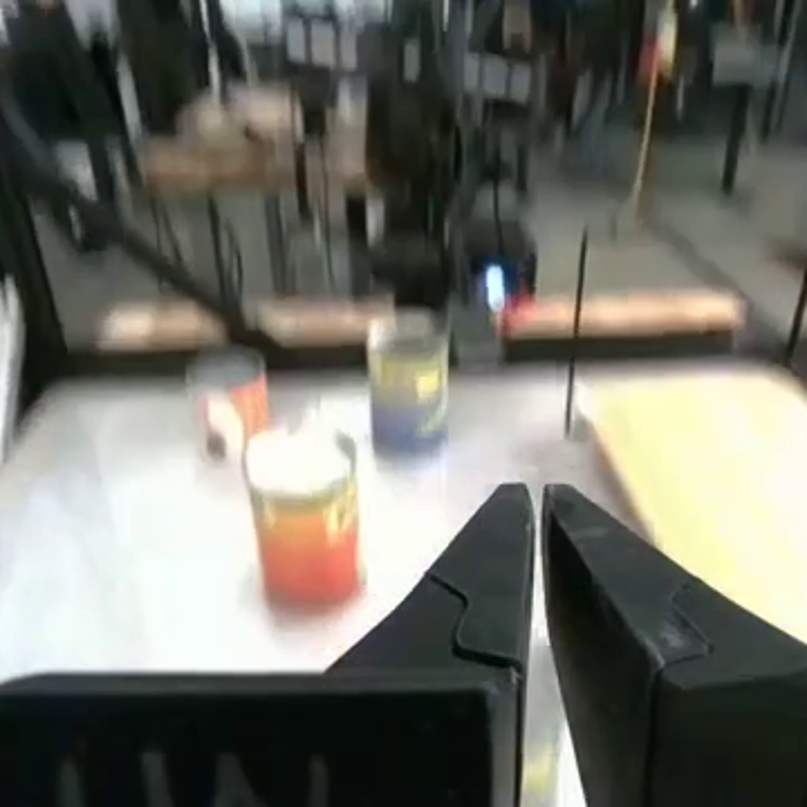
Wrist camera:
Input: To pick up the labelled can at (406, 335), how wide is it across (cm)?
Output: 6.0
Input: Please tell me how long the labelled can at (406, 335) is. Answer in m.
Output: 0.110
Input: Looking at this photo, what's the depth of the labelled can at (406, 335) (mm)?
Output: 568
